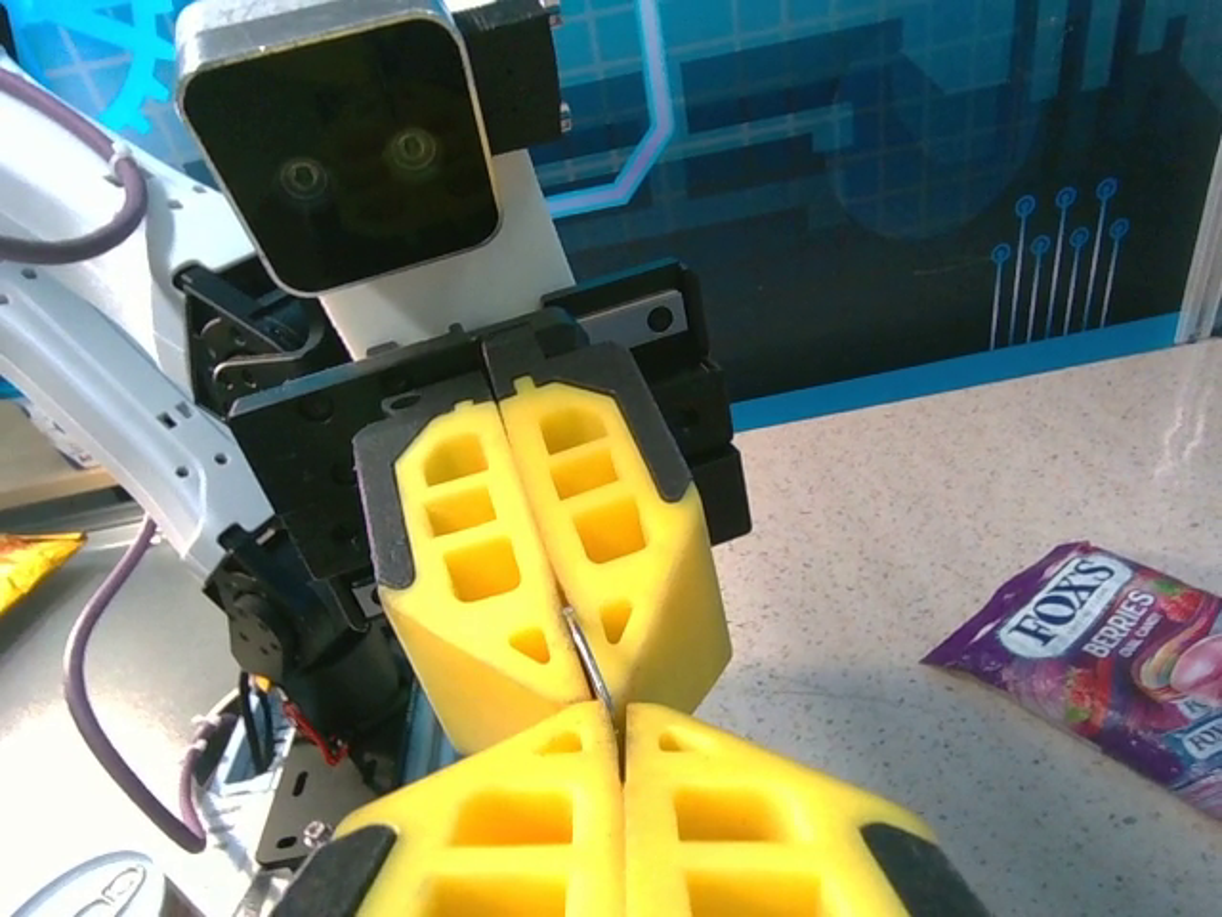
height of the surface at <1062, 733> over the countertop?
0.000 m
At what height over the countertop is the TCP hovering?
0.262 m
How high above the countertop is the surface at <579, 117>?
0.273 m
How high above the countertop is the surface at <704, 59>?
0.295 m
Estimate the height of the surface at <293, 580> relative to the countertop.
0.134 m
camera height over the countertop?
0.339 m
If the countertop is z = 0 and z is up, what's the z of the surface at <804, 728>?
0.000 m
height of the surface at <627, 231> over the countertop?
0.177 m
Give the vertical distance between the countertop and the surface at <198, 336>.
0.268 m
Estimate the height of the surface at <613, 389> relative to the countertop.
0.283 m
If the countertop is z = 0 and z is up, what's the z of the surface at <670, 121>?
0.256 m
